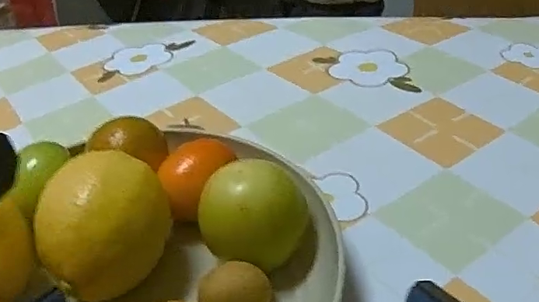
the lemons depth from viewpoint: 21.3 centimeters
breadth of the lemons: 5.8 centimeters
